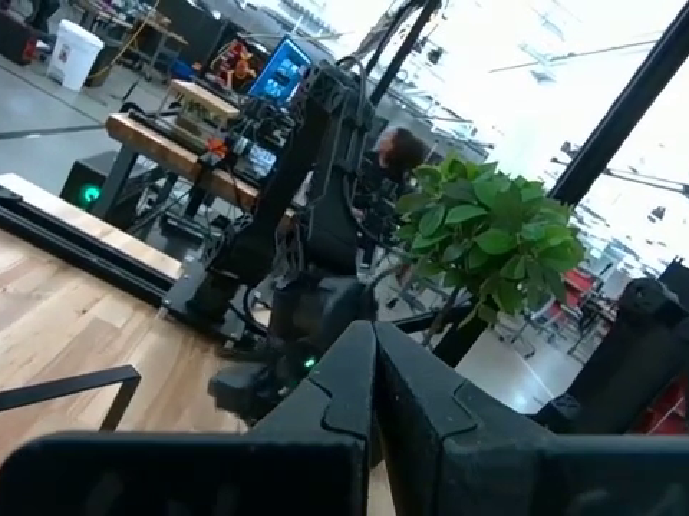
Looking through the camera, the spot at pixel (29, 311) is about 52.9 centimeters away.
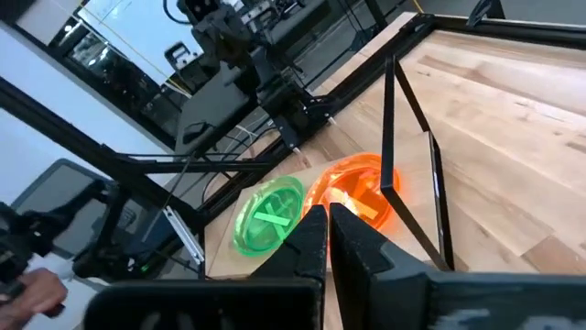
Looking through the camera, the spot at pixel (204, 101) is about 124.7 centimeters away.
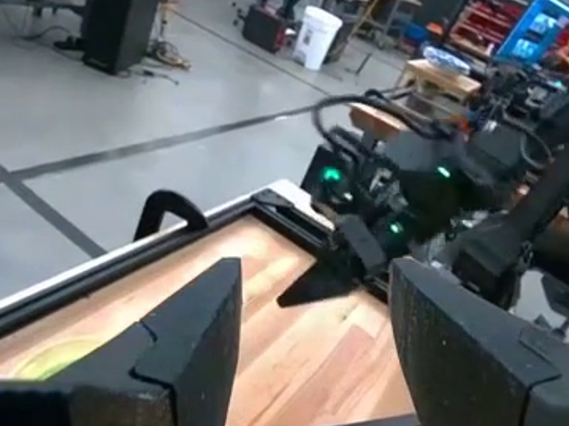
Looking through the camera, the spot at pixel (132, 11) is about 335.9 centimeters away.
